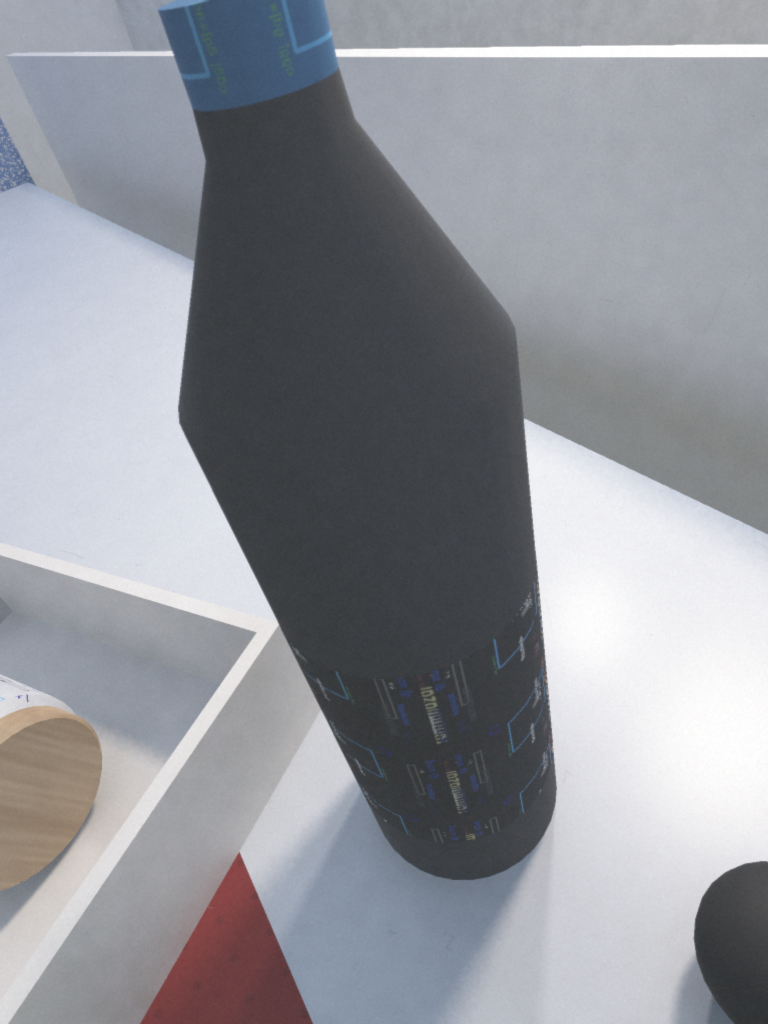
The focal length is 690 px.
Please compute the straight-line distance between the surface at 235,839 and the bottle at 365,441.
[A] 6 inches
[B] 10 inches
Answer: B
Which lies at the greater depth: the surface at 427,929 or the surface at 409,284?
[A] the surface at 427,929
[B] the surface at 409,284
Answer: A
between the bottle at 365,441 and the surface at 235,839 which is further from camera
[A] the surface at 235,839
[B] the bottle at 365,441
Answer: A
How do the surface at 733,995 and the surface at 122,795 compare, which is closer to the camera?
[A] the surface at 733,995
[B] the surface at 122,795
Answer: A
Work out how far the surface at 152,243 is from the camera's viewpoint.
[A] 89 inches
[B] 40 inches
[C] 60 inches
[D] 27 inches
Answer: B
please estimate depth for the surface at 289,155
[A] 5 inches
[B] 2 inches
Answer: A
How long would a straight line from the surface at 152,243 to the surface at 409,284 be?
[A] 40 inches
[B] 21 inches
Answer: A
